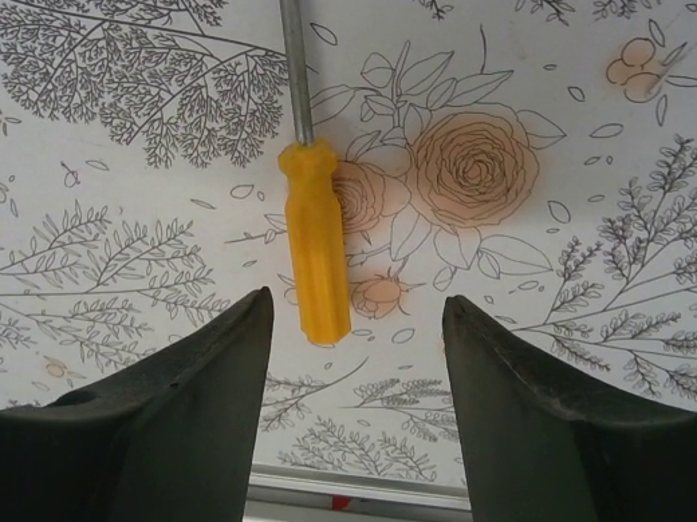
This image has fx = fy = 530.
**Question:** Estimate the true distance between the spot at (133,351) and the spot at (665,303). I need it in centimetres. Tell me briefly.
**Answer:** Best guess: 20.1 cm.

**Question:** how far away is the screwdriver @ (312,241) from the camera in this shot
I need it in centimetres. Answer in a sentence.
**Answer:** It's 16.3 cm away.

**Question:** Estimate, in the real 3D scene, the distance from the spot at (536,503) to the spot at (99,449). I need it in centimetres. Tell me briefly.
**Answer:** Close to 5.4 cm.

